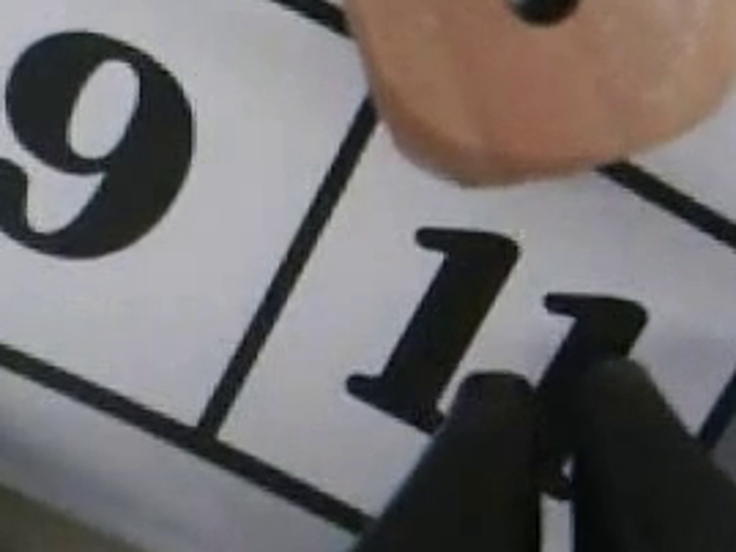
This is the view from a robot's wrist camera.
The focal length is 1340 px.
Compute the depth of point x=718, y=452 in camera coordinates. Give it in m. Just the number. 0.14
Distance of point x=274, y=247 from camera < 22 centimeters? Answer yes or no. yes
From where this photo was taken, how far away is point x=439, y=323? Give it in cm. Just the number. 14
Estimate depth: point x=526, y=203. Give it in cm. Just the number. 13
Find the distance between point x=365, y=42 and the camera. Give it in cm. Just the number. 10
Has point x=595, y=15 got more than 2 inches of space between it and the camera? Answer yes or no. yes
